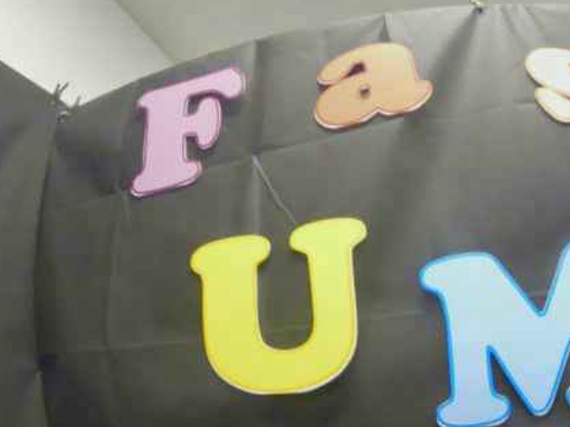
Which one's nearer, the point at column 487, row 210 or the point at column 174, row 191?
point at column 487, row 210

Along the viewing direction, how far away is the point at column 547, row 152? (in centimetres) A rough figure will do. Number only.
73

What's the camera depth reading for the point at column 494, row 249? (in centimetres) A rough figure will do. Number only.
69

